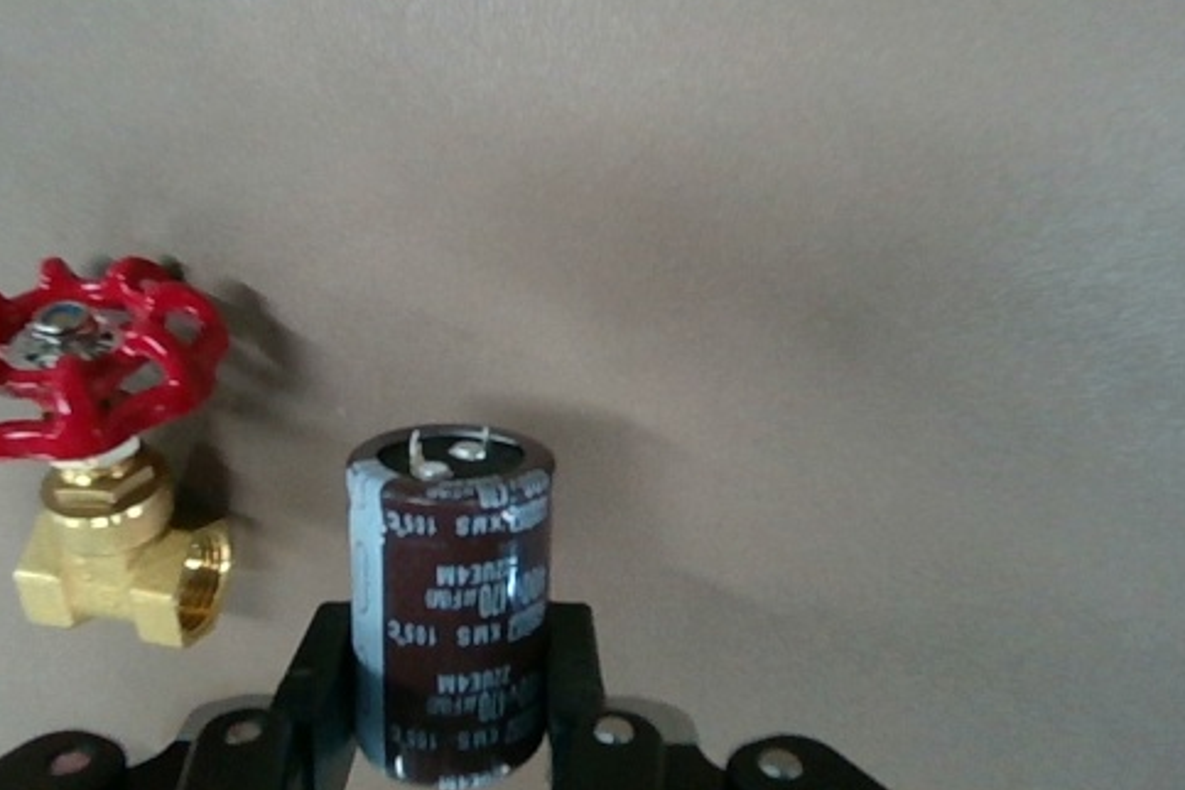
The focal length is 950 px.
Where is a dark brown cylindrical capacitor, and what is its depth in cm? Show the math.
Pixel: (455, 602)
Edge pixels: (450, 425), (450, 788)
Size in the image = 788 - 425 = 363 px
True size ≈ 5.3 cm
Distance from the camera = focal length · true size / size in the image = 950 · 5.3 / 363 = 13.9 cm
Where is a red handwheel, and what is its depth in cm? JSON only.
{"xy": [67, 371], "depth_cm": 14.7}
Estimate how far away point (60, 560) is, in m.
0.181
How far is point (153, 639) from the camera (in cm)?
18.4
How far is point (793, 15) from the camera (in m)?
0.155
